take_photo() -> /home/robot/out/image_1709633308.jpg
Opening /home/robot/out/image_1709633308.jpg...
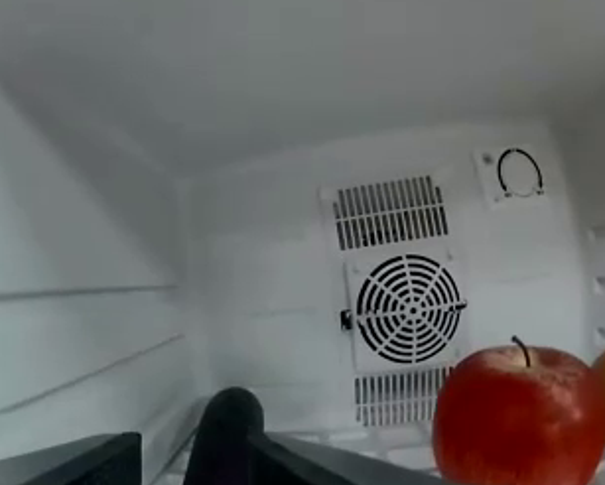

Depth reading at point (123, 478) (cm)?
6.8

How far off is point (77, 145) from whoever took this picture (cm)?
12.1

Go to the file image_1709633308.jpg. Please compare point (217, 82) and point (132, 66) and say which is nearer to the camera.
point (132, 66)

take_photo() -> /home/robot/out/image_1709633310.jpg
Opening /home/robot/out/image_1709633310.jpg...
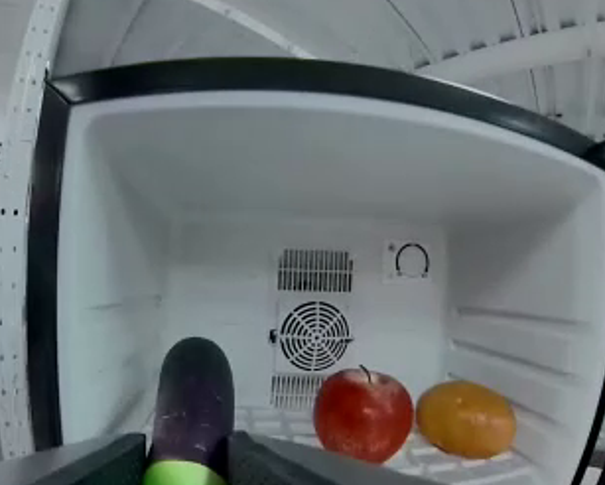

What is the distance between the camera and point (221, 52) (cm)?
87.5

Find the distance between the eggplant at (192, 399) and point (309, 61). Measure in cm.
17.1

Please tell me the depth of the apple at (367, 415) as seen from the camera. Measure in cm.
20.9

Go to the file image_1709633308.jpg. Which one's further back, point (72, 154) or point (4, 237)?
point (72, 154)

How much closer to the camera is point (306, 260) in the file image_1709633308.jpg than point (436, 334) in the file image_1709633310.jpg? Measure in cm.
13.6

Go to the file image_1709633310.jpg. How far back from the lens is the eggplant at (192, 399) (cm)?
10.0

